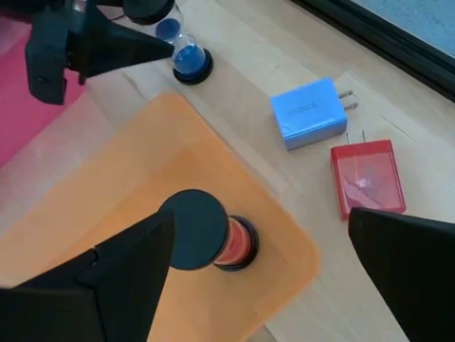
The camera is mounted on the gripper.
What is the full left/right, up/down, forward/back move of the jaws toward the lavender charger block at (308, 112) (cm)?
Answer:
To get to the lavender charger block at (308, 112): 5.1 centimeters to the right, 0.9 centimeters up and 16.7 centimeters forward.
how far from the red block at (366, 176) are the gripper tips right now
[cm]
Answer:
I'd put it at 15.3 centimeters.
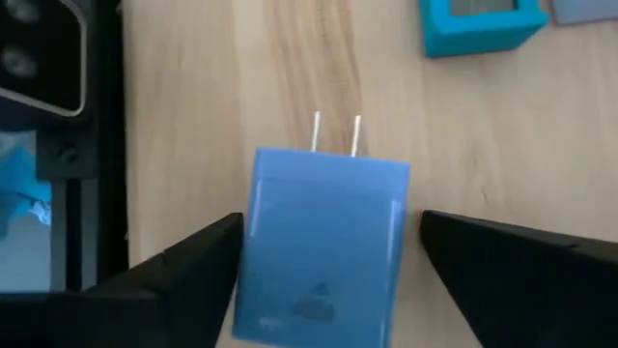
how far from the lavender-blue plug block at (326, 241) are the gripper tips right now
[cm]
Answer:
I'd put it at 2.6 centimeters.
